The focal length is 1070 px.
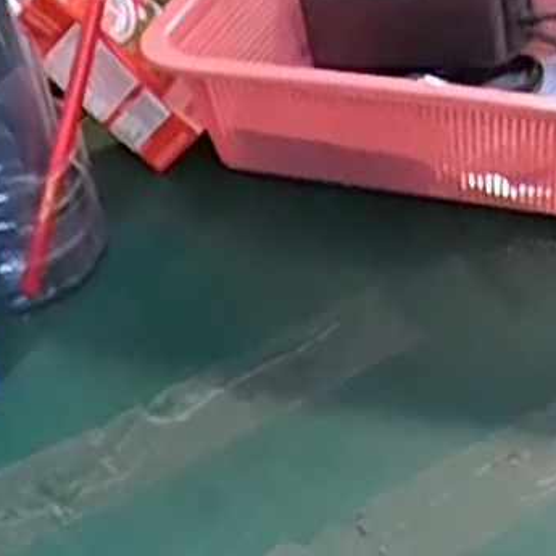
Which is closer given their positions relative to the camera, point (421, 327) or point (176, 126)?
point (421, 327)

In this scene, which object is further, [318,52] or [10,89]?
[318,52]

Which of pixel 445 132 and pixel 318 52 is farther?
pixel 318 52

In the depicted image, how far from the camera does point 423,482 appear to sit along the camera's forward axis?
41.2 cm

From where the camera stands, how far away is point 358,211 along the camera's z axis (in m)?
0.56

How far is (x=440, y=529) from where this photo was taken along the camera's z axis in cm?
39.1

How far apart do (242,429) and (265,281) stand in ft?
0.37

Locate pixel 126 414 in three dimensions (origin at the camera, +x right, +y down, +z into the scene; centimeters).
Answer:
(-6.4, 5.8, 45.6)

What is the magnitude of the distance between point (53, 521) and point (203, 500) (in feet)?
0.19

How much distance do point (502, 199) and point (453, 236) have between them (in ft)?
0.10

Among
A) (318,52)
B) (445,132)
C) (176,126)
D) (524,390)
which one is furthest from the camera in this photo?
(318,52)

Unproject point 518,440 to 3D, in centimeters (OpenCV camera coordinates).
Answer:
(9.7, 6.5, 42.2)

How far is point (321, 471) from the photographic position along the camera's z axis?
41.6 centimetres

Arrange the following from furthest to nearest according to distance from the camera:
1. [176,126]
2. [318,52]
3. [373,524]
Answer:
1. [318,52]
2. [176,126]
3. [373,524]

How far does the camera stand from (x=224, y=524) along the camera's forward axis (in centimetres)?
40.2

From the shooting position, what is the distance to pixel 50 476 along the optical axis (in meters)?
0.43

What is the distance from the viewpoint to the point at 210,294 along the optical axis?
20.91 inches

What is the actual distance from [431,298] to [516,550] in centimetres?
15.4

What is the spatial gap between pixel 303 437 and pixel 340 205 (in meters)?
0.17

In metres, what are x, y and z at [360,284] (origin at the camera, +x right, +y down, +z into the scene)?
(0.040, 0.003, 0.515)

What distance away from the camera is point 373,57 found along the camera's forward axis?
61.7 cm

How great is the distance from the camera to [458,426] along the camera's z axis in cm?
43.4

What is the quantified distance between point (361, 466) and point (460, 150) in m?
0.17
